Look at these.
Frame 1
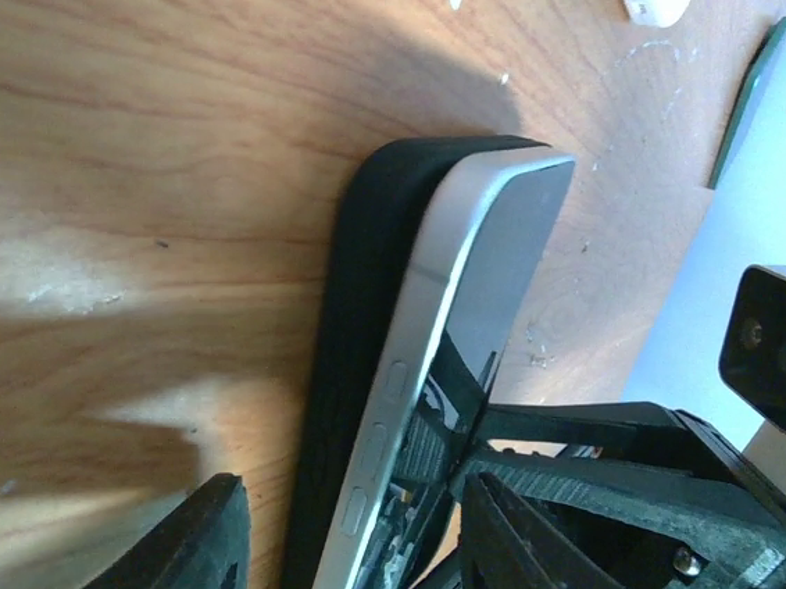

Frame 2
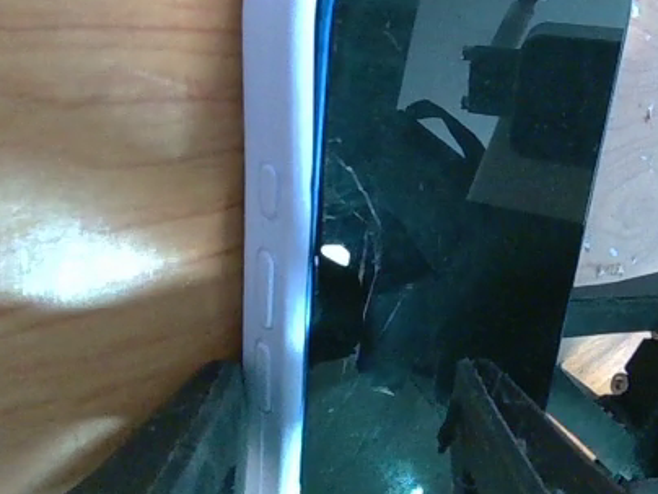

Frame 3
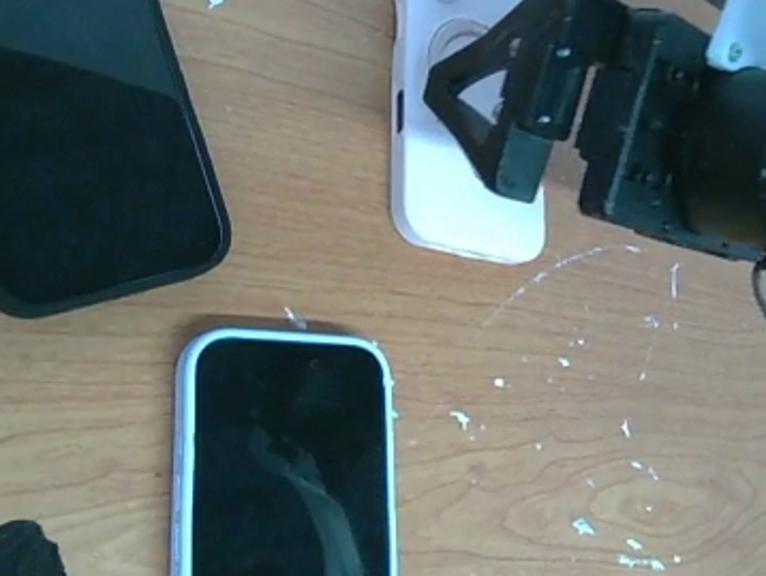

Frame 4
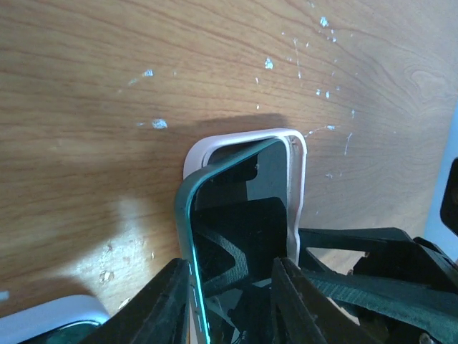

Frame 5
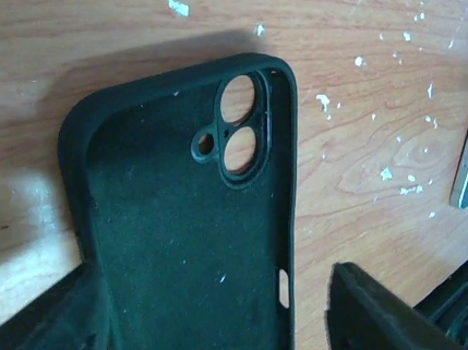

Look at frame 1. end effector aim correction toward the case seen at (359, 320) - 0.0 inches right, 1.2 inches up
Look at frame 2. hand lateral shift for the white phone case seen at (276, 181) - 0.4 inches left
